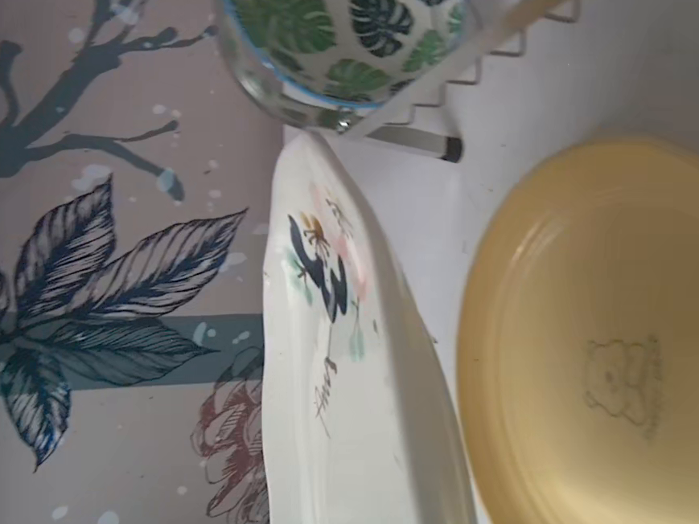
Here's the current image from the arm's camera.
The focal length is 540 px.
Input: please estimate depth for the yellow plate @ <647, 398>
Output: 20.2 centimeters
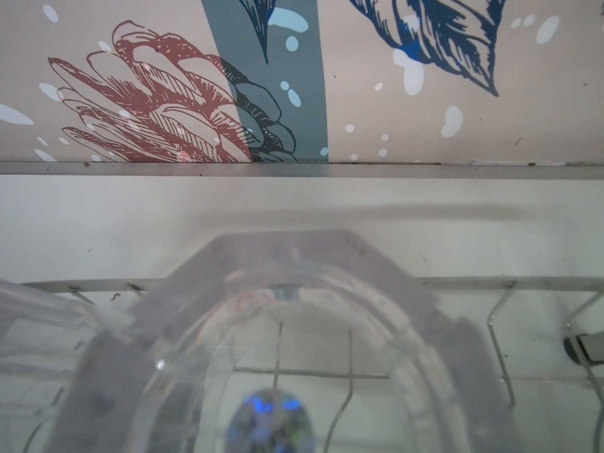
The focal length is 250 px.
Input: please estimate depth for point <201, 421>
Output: 15.4 centimeters
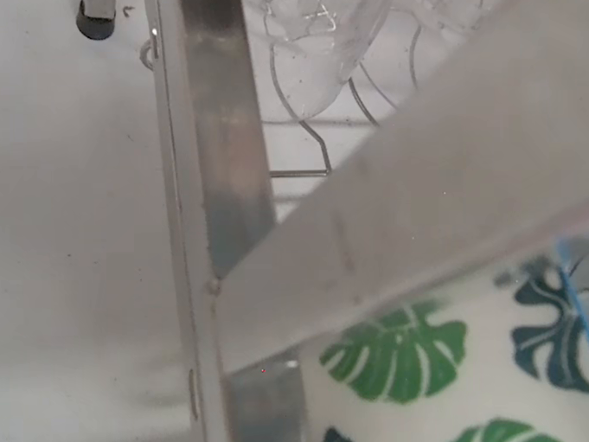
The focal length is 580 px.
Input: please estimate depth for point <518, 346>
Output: 9.5 centimeters
